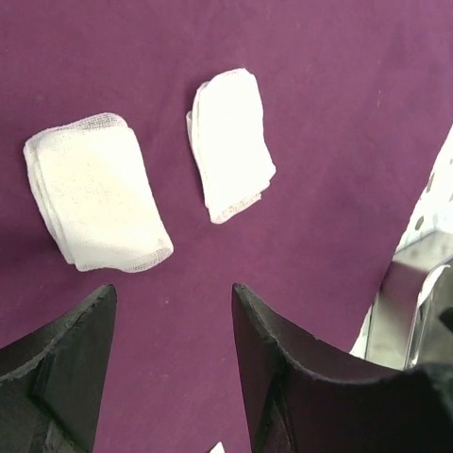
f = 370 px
Input: Left or right: which way must the jaws travel to line up with the purple cloth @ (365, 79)? Tell me briefly.
Output: For the purple cloth, it's right.
Input: Along the approach direction, how far must the gripper still advance to reach the purple cloth? Tell me briefly.
Output: Looks like 18.0cm.
